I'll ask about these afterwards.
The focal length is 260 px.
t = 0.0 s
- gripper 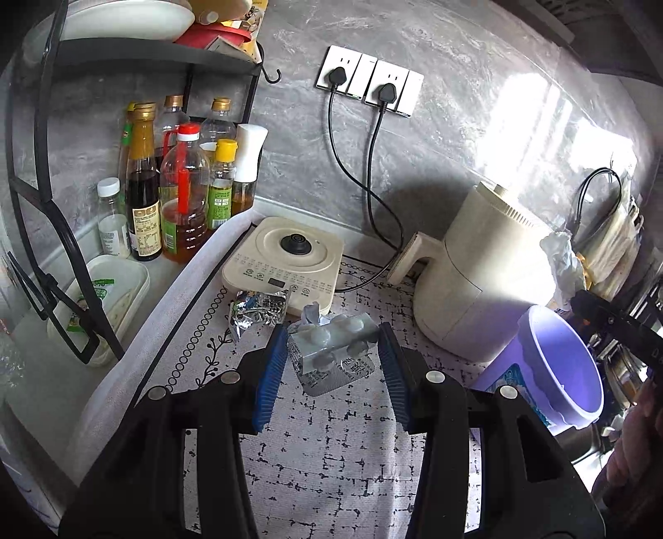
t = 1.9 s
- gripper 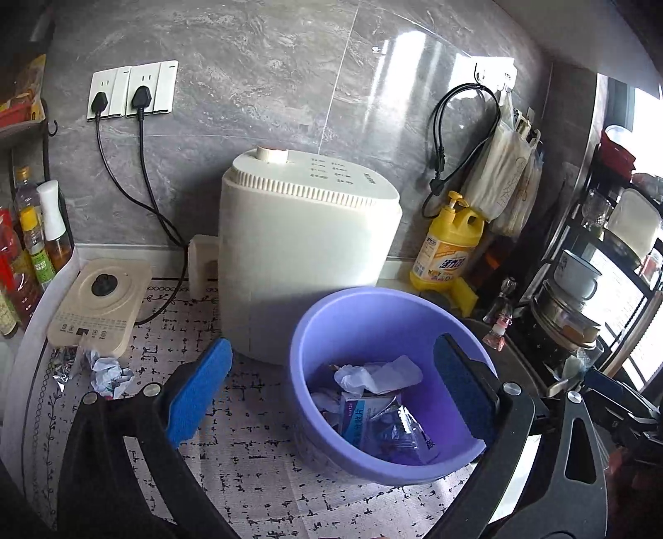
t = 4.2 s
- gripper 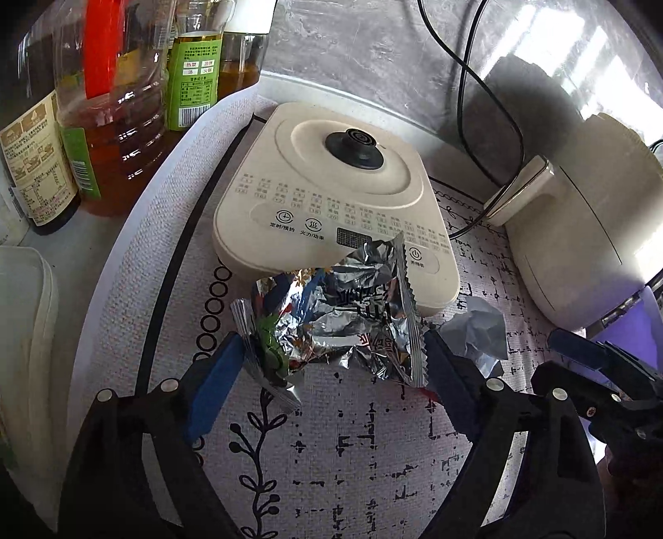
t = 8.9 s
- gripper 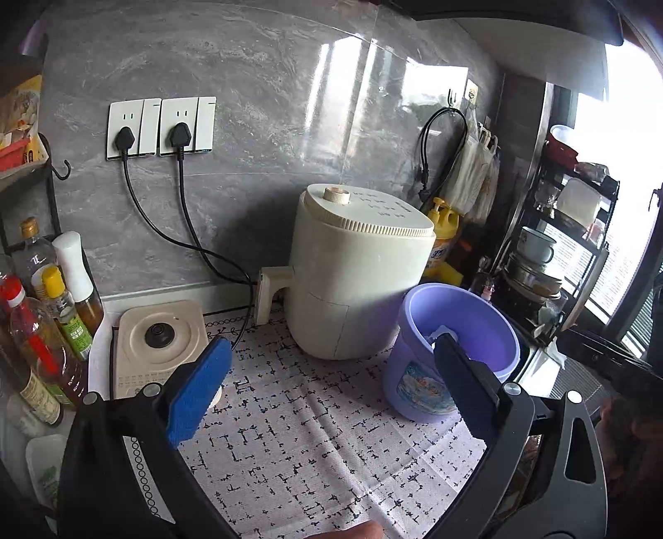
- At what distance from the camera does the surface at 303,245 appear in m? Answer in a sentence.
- The distance from the camera to the surface at 303,245 comes out to 0.362m.
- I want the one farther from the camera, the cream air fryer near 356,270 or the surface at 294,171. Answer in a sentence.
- Looking at the cream air fryer near 356,270 and the surface at 294,171, the one further back is the surface at 294,171.
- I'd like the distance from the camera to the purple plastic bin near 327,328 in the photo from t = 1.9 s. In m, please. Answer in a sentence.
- From where the picture was taken, the purple plastic bin near 327,328 in the photo from t = 1.9 s is about 0.243m away.
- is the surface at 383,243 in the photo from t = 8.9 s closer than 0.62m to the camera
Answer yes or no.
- Yes
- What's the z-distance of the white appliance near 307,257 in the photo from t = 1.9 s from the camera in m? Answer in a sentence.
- Relative to the camera, the white appliance near 307,257 in the photo from t = 1.9 s sits at a depth of 0.237m.
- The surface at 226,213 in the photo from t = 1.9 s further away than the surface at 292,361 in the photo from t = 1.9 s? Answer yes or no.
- Yes
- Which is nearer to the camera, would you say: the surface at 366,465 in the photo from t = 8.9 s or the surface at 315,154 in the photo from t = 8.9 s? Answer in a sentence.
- Comparing the surface at 366,465 in the photo from t = 8.9 s with the surface at 315,154 in the photo from t = 8.9 s, the nearer to the camera is the surface at 366,465 in the photo from t = 8.9 s.
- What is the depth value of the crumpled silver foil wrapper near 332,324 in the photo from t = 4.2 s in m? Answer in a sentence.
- Relative to the camera, the crumpled silver foil wrapper near 332,324 in the photo from t = 4.2 s sits at a depth of 0.114m.
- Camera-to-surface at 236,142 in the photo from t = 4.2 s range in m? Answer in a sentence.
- From the look of it, the surface at 236,142 in the photo from t = 4.2 s is 0.210m from the camera.
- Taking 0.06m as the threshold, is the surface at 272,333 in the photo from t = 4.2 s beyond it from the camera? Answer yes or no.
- Yes
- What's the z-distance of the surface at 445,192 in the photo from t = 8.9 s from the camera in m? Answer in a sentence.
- In camera coordinates, the surface at 445,192 in the photo from t = 8.9 s has a depth of 0.635m.
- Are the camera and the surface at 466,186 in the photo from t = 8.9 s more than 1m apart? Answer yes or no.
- No
